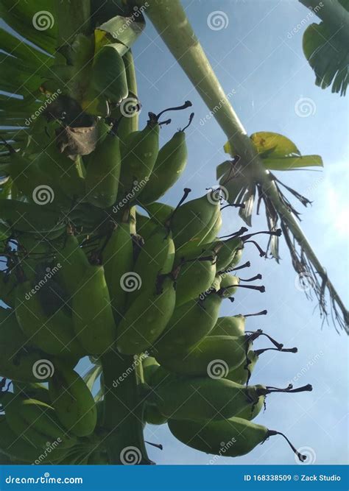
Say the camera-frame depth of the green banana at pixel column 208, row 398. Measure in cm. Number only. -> 63.1
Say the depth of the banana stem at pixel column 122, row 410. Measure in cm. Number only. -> 66.8
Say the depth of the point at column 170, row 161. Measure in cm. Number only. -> 74.4
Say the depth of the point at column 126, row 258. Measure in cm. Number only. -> 67.7
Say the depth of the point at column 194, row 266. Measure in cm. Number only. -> 67.6
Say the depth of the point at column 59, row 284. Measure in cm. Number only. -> 67.7
